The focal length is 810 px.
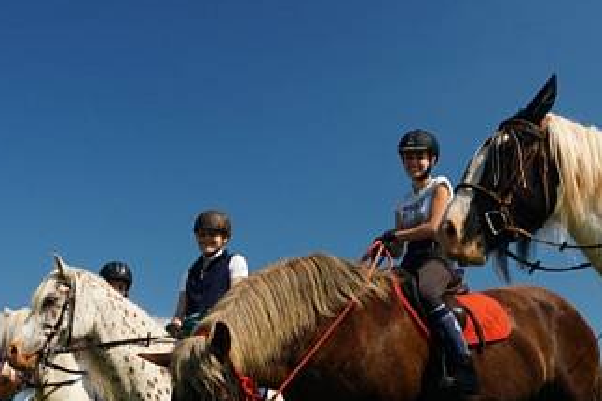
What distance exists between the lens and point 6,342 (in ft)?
25.0

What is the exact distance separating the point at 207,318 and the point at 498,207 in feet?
7.60

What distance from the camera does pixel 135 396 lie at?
7.53 metres

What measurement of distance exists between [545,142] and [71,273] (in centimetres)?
465

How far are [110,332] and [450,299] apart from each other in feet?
10.4

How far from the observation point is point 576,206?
17.2 ft

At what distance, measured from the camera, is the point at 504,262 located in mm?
5403

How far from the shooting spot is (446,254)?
527cm

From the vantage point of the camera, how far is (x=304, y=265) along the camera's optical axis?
6454mm

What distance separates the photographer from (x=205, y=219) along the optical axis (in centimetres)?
840

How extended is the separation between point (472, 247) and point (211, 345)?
1.99 m

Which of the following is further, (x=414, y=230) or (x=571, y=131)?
(x=414, y=230)

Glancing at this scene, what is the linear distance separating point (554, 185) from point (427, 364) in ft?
6.59

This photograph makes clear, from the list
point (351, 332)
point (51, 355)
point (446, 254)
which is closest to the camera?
point (446, 254)

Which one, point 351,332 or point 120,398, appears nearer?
point 351,332

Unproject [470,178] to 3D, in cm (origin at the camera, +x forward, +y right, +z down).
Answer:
(533, 114, -14)

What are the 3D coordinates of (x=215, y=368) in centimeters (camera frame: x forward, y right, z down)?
(582, -60, 120)

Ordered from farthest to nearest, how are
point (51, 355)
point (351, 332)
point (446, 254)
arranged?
1. point (51, 355)
2. point (351, 332)
3. point (446, 254)

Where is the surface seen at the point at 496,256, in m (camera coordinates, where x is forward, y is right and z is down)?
(5.38, 1.33, 0.38)

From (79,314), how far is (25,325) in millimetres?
479

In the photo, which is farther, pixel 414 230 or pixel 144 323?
pixel 144 323

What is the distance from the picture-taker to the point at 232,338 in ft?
19.4

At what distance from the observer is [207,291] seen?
8.12m
